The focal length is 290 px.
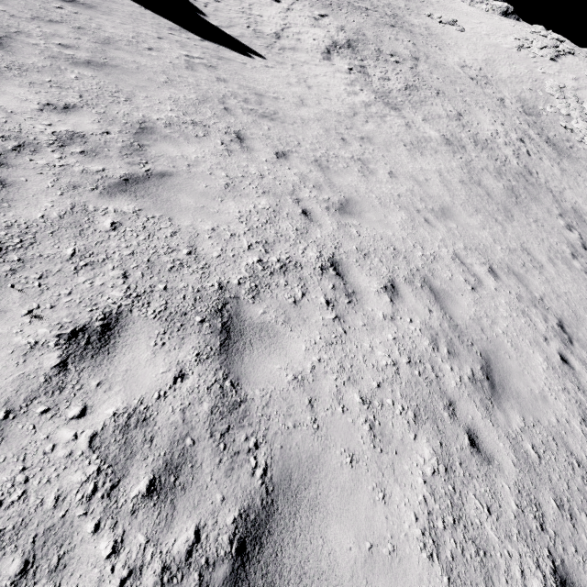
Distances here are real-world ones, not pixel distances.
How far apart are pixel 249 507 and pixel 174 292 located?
203cm

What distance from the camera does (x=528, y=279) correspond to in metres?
8.05

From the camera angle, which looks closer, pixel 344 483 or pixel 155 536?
pixel 155 536

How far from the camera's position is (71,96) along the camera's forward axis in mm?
4832

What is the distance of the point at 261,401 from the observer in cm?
265

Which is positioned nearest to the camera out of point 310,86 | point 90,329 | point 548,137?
point 90,329

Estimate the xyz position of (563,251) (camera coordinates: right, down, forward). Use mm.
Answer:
(9699, -1499, 10539)

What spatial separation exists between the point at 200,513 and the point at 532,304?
8223mm

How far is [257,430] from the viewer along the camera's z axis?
2467mm

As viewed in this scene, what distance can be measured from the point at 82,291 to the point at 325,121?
400 inches

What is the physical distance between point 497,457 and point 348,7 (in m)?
32.1

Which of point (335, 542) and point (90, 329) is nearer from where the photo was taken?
point (335, 542)

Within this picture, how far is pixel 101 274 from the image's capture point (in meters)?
2.83

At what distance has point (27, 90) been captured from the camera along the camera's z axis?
4.43m

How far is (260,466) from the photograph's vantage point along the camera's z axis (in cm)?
230

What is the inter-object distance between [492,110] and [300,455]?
28993mm

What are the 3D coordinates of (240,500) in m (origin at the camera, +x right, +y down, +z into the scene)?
(-0.38, 1.48, 2.10)

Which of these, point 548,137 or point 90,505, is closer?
point 90,505

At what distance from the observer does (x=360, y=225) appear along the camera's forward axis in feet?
19.9

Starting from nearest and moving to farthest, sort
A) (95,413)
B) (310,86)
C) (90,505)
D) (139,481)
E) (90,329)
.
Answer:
(90,505), (139,481), (95,413), (90,329), (310,86)

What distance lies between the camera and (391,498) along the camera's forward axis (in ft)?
8.39

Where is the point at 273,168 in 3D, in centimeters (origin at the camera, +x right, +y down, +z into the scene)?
(-42, -264, 618)

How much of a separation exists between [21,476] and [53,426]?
288 mm
